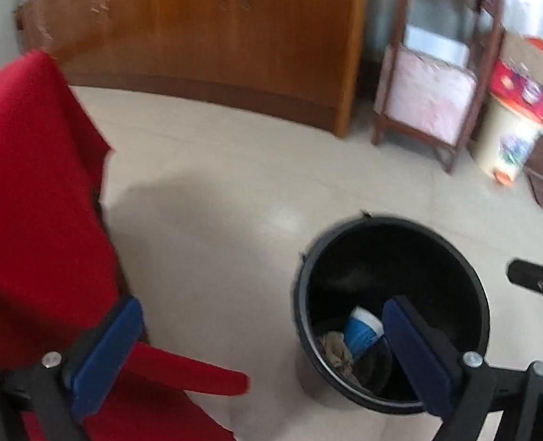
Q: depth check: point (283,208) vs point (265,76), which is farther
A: point (265,76)
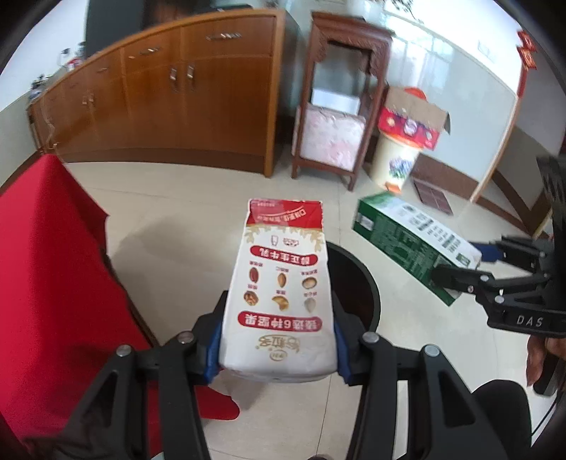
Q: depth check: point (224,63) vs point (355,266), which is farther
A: point (224,63)
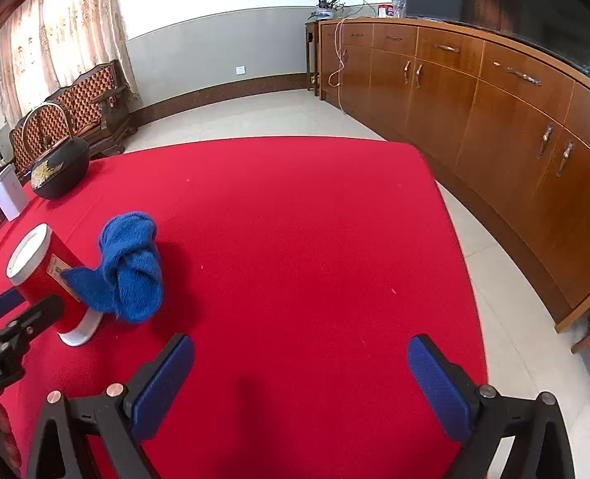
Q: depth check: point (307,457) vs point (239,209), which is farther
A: point (239,209)
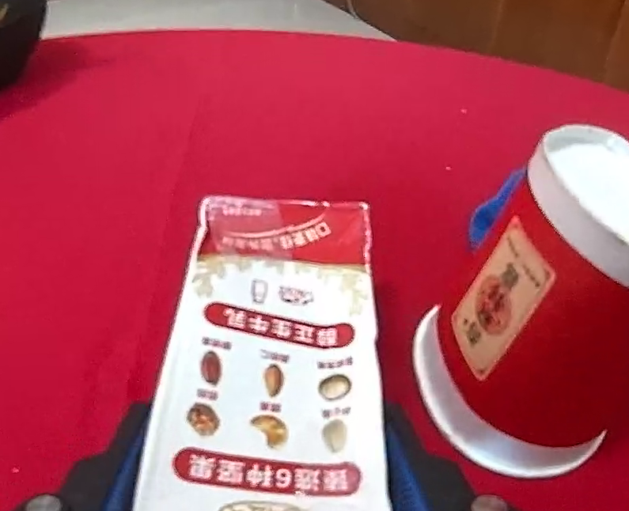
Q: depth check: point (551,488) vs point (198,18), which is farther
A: point (198,18)
